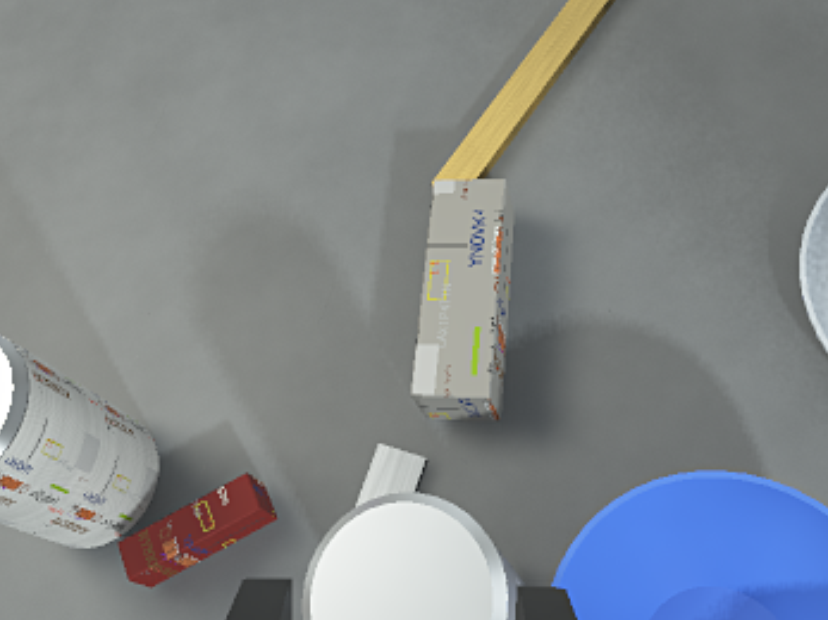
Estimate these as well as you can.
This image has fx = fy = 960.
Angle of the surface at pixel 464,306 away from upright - 90 degrees
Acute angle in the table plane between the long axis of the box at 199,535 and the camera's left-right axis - 26 degrees
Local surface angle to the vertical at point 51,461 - 0 degrees
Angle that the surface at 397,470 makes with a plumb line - 90 degrees
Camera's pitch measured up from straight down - 26 degrees
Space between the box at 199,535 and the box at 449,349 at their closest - 0.082 meters
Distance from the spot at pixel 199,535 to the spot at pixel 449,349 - 0.138 meters
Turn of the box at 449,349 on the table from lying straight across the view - 84 degrees
